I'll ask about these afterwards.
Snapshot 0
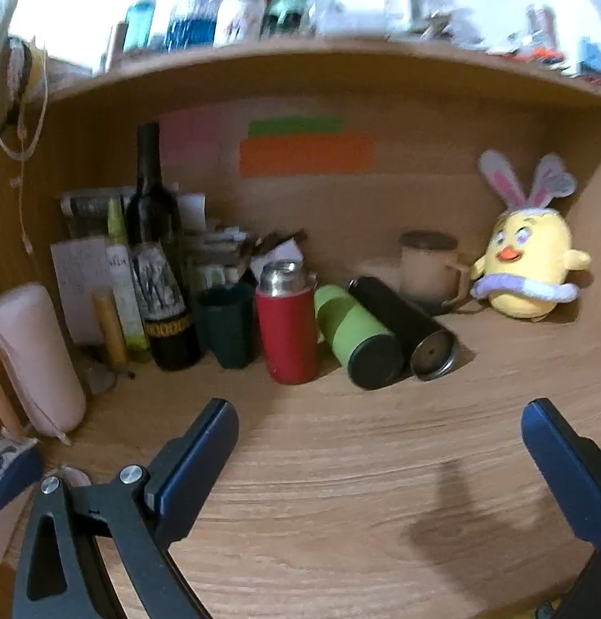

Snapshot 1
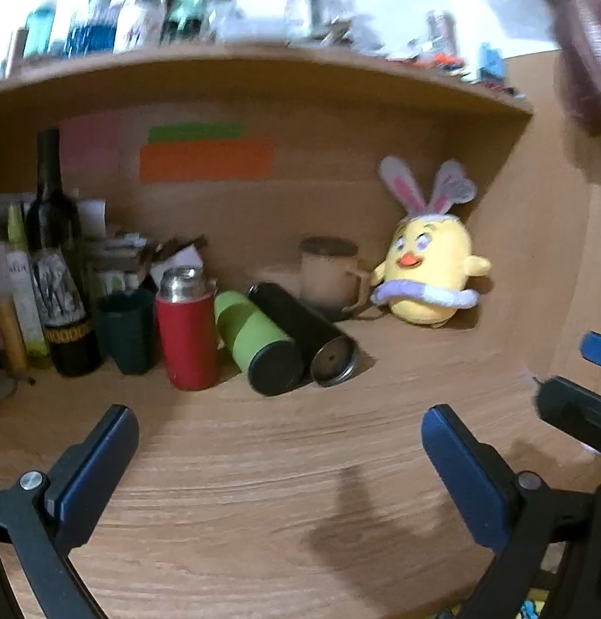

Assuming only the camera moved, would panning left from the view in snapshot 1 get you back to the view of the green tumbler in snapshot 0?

Yes.

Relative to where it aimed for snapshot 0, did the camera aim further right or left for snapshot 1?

Right.

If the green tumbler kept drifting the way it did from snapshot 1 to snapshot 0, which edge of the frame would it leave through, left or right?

Right.

